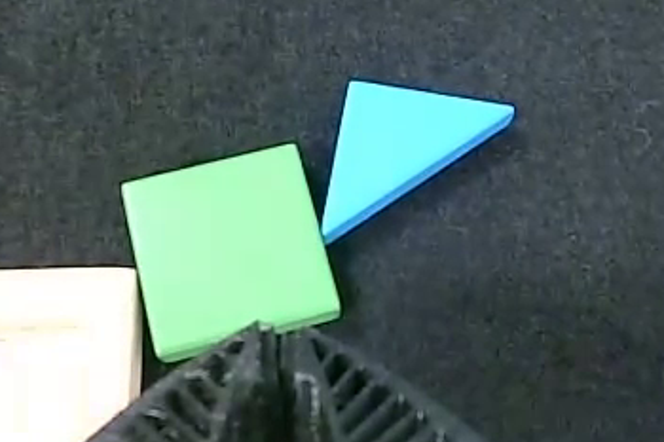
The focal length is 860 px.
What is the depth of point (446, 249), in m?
0.175
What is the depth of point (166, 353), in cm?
15.9
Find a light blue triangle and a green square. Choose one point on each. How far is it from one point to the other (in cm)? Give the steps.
Light blue triangle: pixel (401, 145), depth ≈ 17.3 cm
Green square: pixel (232, 249), depth ≈ 16.5 cm
Gap across the image ≈ 3.9 cm
Depth gap = 17.3 − 16.5 = 0.8 cm
Distance = √(gap across the image² + depth gap²) = √(3.9² + 0.8²) = 4.0 cm
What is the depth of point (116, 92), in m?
0.185
